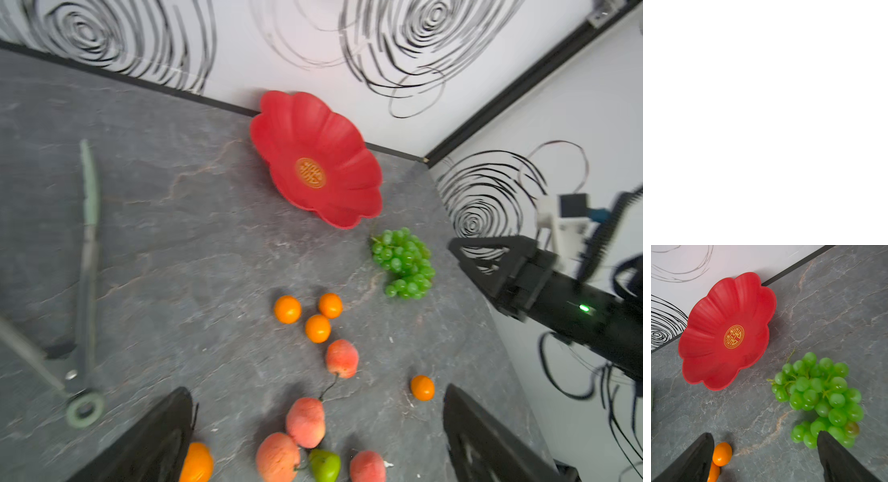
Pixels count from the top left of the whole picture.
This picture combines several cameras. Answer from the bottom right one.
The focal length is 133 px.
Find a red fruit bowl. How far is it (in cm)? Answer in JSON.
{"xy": [711, 343], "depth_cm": 34.6}
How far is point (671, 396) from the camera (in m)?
0.36
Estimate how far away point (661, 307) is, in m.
0.39
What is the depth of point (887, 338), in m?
0.19
